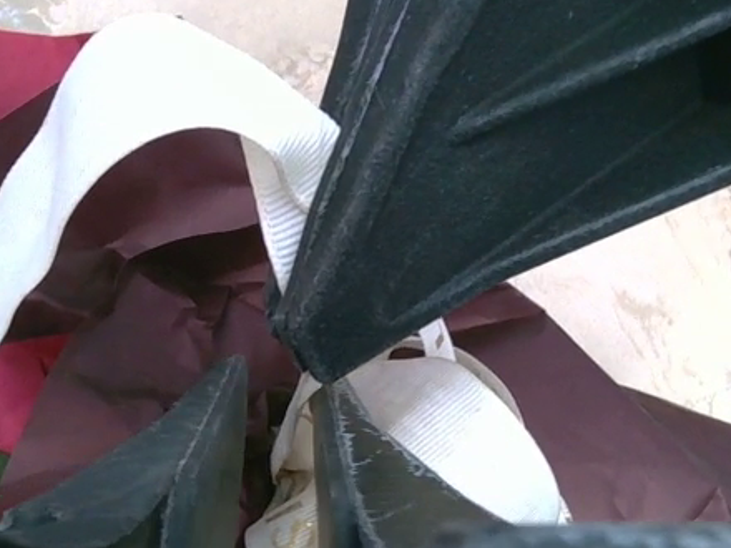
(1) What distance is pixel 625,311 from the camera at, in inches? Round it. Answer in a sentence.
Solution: Pixel 625,311 lies at roughly 15 in from the camera.
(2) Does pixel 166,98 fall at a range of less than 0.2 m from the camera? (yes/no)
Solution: Yes
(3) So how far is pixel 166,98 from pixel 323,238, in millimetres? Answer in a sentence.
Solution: The distance separating pixel 166,98 and pixel 323,238 is roughly 33 mm.
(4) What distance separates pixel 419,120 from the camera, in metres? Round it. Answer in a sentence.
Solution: Seen from the camera, pixel 419,120 lies at a depth of 0.09 m.
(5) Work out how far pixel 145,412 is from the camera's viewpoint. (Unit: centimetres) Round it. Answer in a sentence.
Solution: The camera sees pixel 145,412 at a depth of 18 cm.
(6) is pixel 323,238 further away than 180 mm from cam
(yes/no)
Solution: No
